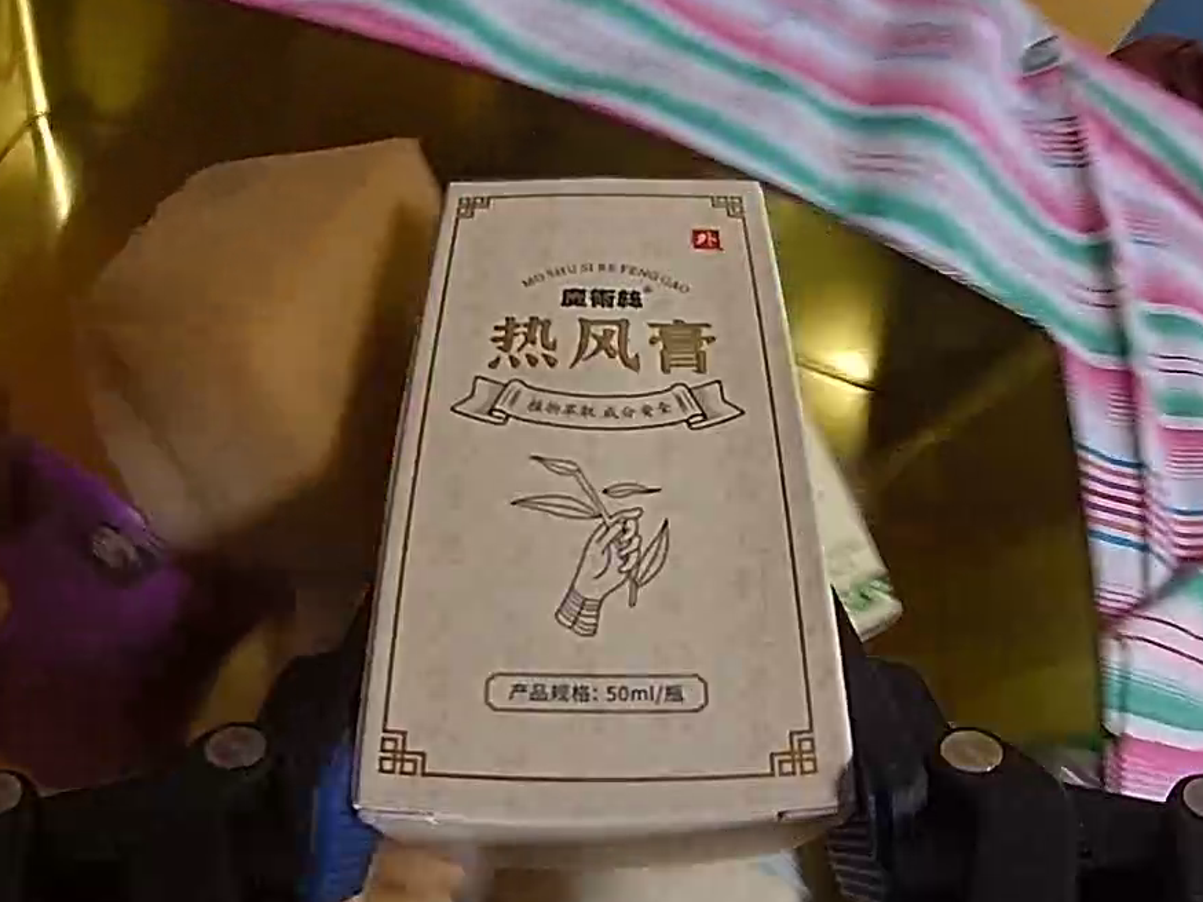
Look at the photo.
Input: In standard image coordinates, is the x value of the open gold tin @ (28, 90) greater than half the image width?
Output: no
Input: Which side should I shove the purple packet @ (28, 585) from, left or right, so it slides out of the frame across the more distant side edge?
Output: left
